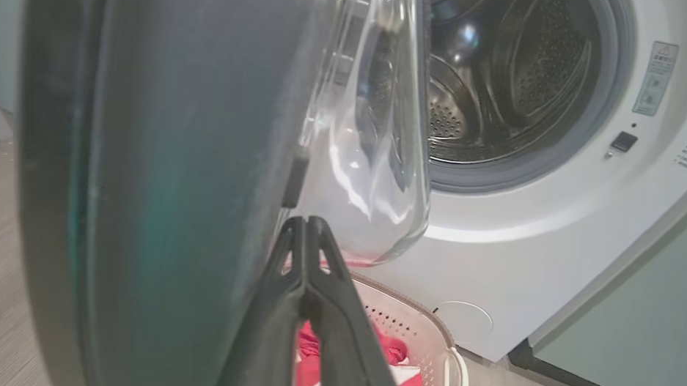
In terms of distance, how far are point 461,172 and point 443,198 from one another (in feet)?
0.166

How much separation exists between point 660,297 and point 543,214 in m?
0.221

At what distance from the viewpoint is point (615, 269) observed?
22.31 inches

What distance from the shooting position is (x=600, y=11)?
0.403m

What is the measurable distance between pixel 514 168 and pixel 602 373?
0.448 m

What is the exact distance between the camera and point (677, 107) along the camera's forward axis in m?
0.428

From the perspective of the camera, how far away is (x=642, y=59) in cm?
42.0

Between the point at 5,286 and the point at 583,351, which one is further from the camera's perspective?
the point at 583,351

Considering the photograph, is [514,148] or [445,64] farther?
[445,64]

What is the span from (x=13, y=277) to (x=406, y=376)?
2.204ft

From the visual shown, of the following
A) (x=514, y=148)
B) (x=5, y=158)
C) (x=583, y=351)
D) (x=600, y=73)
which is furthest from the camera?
(x=5, y=158)

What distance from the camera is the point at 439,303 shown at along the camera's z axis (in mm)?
678

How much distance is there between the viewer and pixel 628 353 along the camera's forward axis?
0.631 meters

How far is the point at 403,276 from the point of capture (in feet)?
2.191

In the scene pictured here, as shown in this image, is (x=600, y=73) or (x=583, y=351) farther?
(x=583, y=351)

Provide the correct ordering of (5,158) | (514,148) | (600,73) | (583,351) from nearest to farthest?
(600,73), (514,148), (583,351), (5,158)

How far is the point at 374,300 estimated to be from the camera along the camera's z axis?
618 mm

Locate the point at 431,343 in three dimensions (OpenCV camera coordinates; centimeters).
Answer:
(13.9, 23.9, 59.2)

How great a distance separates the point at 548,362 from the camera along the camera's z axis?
2.259 ft

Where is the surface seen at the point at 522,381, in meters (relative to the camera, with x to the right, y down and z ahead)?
(0.357, 0.378, 0.751)

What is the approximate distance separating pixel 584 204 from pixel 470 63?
431 mm

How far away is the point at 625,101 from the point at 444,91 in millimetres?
444

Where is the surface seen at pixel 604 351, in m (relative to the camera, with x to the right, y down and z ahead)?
(0.445, 0.272, 0.642)
